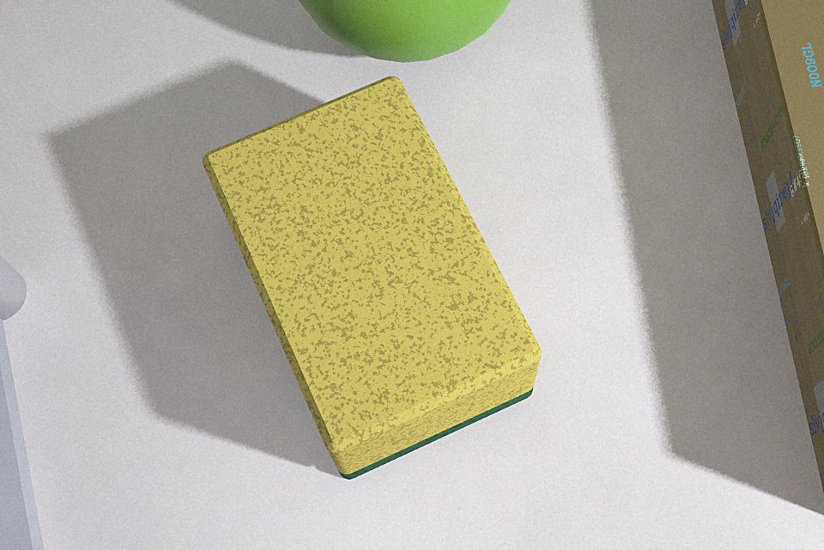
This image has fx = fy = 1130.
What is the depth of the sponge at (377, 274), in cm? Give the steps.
Actual size: about 9.0 cm
Endpoints: (303, 112), (449, 433)
Size in the image = sqrt((449 - 303)^2 + (433 - 112)^2) = 353 px
Depth = focal length * actual size / size in the image = 1130 * 9.0 / 353 = 28.8 cm
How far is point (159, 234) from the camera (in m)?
0.32
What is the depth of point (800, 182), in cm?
27.8
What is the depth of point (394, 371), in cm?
26.3
